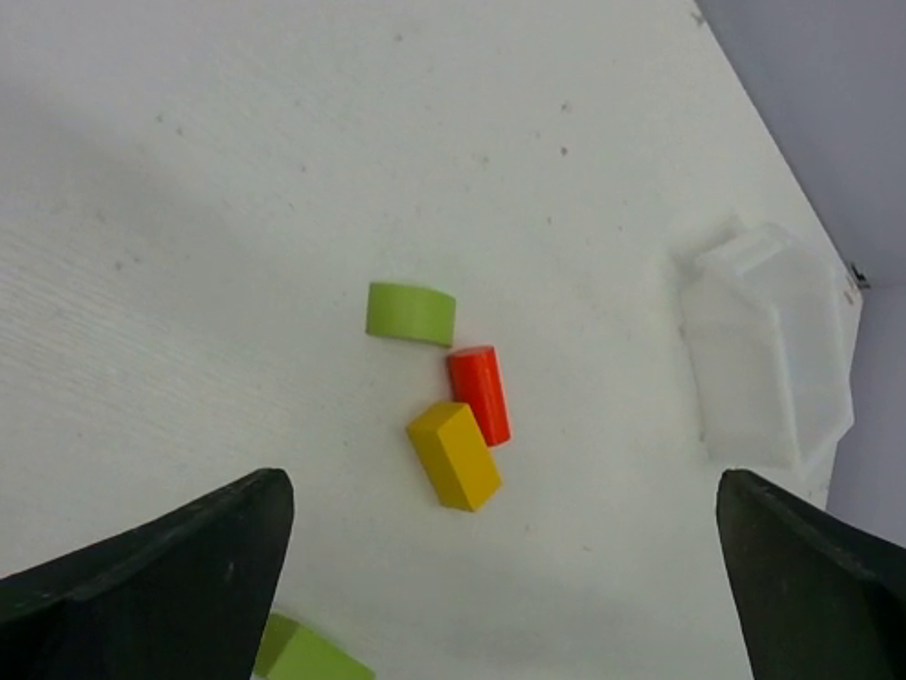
So how far is the yellow block at (454, 453) from the green block at (299, 662)? Report lengths in centimeters. Format: JSON
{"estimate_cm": 11.6}
how wide is the yellow block at (454, 453), more than 6 cm? Format: JSON
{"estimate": false}
How long is it, the yellow block at (454, 453)? Report lengths in centimeters. Format: JSON
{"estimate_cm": 5.5}
distance camera the green block at (299, 662)
Report lengths in centimeters. Format: JSON
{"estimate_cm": 29.0}
